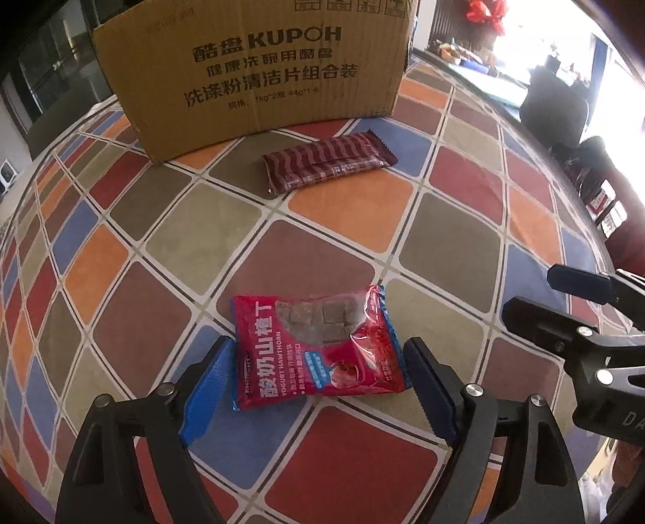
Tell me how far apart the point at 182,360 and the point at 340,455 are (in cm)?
9.4

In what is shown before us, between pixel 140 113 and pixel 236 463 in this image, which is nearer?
pixel 236 463

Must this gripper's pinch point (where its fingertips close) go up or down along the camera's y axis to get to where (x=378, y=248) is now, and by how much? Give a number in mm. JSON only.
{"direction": "up", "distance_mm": 50}

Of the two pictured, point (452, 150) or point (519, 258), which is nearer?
point (519, 258)

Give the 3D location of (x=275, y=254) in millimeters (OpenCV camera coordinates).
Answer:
(-25, -11, 138)

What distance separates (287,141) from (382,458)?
222 mm

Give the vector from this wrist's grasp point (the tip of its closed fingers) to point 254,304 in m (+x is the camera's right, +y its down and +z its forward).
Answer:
(-0.030, -0.020, -0.016)

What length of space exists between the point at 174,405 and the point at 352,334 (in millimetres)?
77

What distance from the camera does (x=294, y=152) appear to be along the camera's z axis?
16.1 cm

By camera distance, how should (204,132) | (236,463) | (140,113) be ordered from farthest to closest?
(204,132), (140,113), (236,463)

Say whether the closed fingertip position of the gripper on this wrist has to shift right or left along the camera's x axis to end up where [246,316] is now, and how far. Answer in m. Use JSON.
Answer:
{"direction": "left", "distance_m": 0.034}

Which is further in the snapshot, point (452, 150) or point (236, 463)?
point (452, 150)

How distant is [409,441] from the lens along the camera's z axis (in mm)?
96

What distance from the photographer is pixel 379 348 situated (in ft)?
0.339

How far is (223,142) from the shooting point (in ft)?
0.597

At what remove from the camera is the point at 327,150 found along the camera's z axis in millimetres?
162

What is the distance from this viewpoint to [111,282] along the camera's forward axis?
130 millimetres

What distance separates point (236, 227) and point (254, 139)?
0.092 metres

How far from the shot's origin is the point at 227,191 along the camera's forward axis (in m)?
0.157

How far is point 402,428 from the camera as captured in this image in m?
0.100

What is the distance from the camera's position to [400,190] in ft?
0.518

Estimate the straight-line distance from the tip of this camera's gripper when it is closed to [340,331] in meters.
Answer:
0.028

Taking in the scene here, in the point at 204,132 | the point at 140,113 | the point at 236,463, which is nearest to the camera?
the point at 236,463

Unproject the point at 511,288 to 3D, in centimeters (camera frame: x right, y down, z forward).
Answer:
(12.8, 0.9, 12.9)

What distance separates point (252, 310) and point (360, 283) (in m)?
0.058

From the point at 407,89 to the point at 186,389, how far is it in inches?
14.07

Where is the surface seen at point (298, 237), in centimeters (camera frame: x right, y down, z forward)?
(-1.2, -2.1, 14.2)
